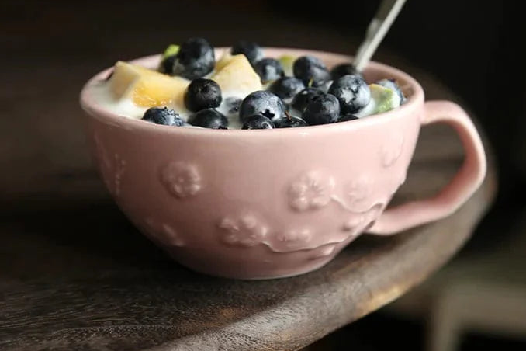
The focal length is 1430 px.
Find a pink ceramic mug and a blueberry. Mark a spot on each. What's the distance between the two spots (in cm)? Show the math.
Pink ceramic mug: at (275, 182), depth ≈ 50.0 cm
Blueberry: at (261, 105), depth ≈ 50.8 cm
Difference in the image plane ≈ 2.8 cm
Depth difference = 50.8 - 50.0 = 0.8 cm
Distance = sqrt(difference in the image plane^2 + depth difference^2) = sqrt(2.8^2 + 0.8^2) = 2.9 cm
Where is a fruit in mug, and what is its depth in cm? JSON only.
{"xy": [146, 85], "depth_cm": 52.4}
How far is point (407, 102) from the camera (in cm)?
53.4
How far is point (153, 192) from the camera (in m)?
0.509
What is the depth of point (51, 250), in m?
0.548
